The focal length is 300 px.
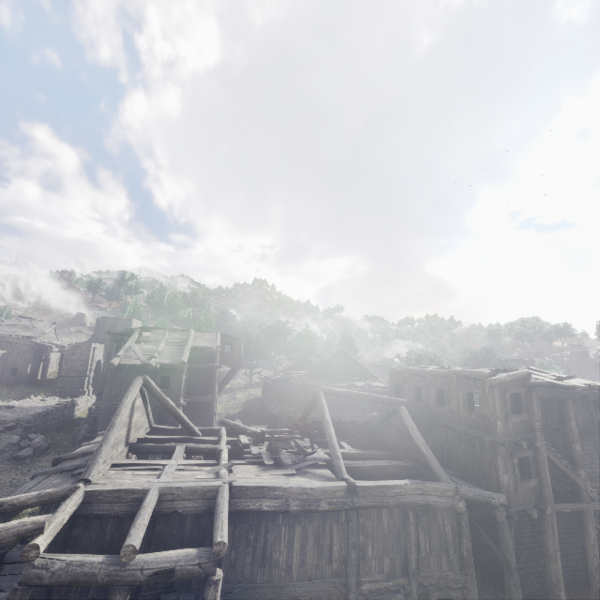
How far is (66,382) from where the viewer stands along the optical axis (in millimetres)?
34219

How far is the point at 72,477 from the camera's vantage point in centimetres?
1096

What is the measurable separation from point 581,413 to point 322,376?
19.6 meters

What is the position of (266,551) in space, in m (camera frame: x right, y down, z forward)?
(-1.14, 8.62, 10.27)

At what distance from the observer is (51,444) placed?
22.4 meters

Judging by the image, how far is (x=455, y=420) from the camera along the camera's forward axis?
1628 centimetres

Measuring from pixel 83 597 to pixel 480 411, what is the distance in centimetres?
1675

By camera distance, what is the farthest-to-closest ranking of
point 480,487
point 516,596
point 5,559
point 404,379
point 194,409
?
point 194,409, point 404,379, point 480,487, point 516,596, point 5,559

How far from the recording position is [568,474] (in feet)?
46.5

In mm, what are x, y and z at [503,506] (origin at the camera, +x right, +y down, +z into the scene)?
(8916, 9039, 13117)

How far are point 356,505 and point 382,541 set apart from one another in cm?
163

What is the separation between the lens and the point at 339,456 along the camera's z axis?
41.9ft

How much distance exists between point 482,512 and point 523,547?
3.77 m

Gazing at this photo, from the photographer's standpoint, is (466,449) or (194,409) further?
(194,409)

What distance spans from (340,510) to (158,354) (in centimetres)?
1798

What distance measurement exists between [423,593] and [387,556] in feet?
6.25

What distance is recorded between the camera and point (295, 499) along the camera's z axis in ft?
35.7

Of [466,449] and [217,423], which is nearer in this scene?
[466,449]

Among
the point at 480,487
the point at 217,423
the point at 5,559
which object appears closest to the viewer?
the point at 5,559

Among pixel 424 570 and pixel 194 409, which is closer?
pixel 424 570

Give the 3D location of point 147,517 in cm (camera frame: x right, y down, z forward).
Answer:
(-446, 638, 878)

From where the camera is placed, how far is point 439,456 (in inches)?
666

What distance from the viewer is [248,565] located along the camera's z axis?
10.0 meters
